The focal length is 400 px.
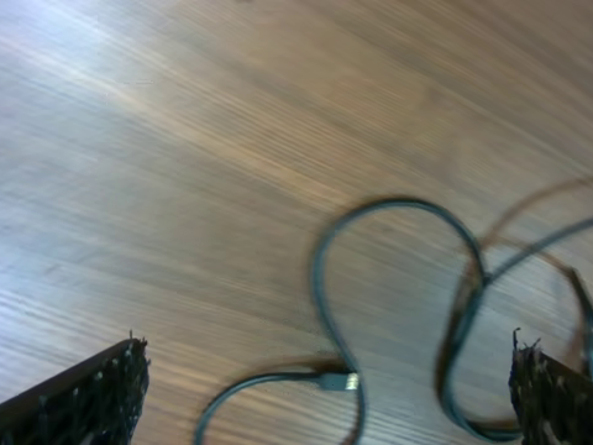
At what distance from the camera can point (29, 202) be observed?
23.4 cm

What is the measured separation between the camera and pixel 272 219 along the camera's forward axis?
0.832 ft

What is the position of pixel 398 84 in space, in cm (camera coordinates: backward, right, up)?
(-24.3, 6.3, 8.5)

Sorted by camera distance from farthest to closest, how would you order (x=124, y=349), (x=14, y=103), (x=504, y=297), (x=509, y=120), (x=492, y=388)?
(x=492, y=388)
(x=504, y=297)
(x=509, y=120)
(x=14, y=103)
(x=124, y=349)

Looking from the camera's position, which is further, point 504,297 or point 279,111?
point 504,297

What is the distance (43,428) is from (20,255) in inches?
8.21

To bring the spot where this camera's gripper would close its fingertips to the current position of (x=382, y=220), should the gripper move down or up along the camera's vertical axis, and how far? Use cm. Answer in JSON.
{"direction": "up", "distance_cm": 3.5}

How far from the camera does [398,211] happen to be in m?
0.263

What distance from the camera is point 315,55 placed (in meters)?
0.233

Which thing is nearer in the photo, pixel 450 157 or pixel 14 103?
pixel 14 103

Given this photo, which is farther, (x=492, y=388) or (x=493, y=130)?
(x=492, y=388)

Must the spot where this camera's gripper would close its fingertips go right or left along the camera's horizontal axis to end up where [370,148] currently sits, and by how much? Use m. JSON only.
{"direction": "right", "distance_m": 0.038}

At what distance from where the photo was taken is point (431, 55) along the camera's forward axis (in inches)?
9.49

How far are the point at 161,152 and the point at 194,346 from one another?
0.125m

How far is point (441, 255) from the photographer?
27.6cm

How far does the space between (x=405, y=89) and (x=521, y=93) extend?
0.274ft

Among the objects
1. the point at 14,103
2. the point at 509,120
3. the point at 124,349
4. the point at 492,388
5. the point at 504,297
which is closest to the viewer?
the point at 124,349

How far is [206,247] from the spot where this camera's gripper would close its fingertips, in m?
0.171

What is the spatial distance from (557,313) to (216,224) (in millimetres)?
273

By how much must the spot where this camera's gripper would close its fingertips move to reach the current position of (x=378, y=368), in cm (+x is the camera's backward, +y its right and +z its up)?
(-19.7, 5.3, -7.4)

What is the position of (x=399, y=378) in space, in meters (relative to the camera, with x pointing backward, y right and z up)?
(-0.296, 0.078, -0.118)

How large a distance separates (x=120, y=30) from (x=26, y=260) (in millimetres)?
138

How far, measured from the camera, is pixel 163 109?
0.230 meters

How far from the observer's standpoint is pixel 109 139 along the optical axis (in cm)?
23.1

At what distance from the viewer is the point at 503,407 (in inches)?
12.52

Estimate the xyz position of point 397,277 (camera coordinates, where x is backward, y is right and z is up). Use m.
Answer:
(-0.275, 0.071, -0.038)

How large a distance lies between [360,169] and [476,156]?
82mm
